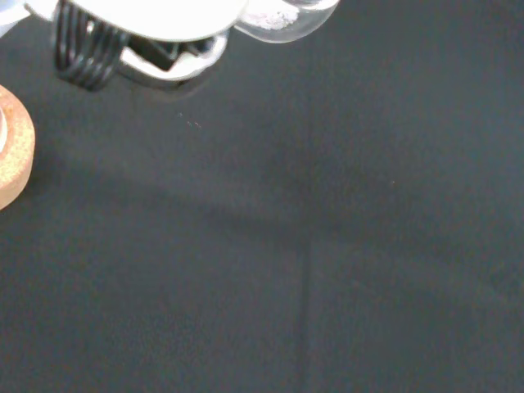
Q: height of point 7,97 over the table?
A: Its height is 0.042 metres.
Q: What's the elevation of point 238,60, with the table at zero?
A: Its height is 0.000 metres.
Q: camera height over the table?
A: It's 0.298 metres up.
